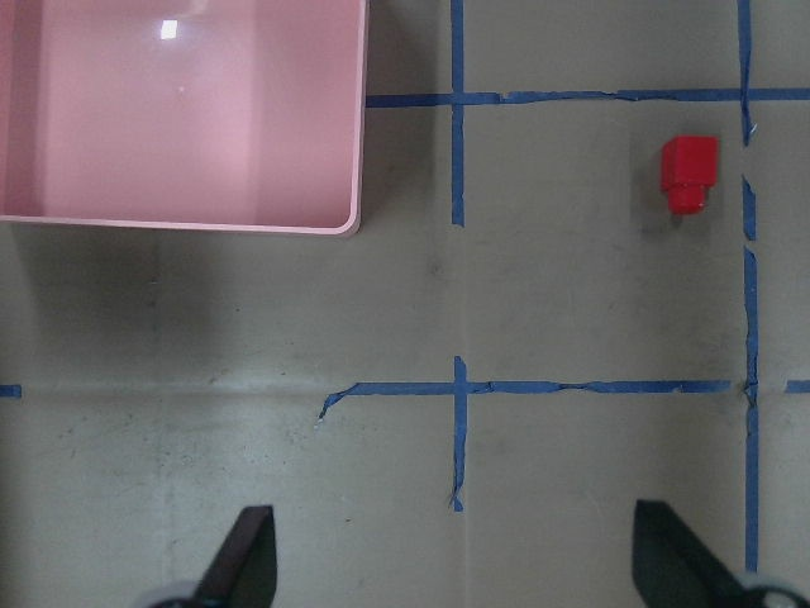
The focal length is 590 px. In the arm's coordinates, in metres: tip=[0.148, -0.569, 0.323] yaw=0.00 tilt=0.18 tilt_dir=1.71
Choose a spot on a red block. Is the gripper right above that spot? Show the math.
Red block: at (690, 155)
Where the gripper would land: (434, 398)
Offset right in the image ~ 0.200 m
Offset up in the image ~ 0.185 m
Image right, in the arm's axes = (cos(yaw), sin(yaw)) = (cos(0.00), sin(0.00)) = (1.000, 0.000)
Image up, in the arm's axes = (-sin(yaw), cos(yaw)) = (0.000, 1.000)
Move = offset right * image right + offset up * image up = 0.200 * (1.000, 0.000) + 0.185 * (0.000, 1.000) = (0.200, 0.185) m
Goal = tip + move = (0.148, -0.569) + (0.200, 0.185) = (0.348, -0.384) m
Distance to move = sqrt(0.200**2 + 0.185**2) = 0.272 m
Lined up (within 0.02 m)? 0.272 >= 0.02, so no
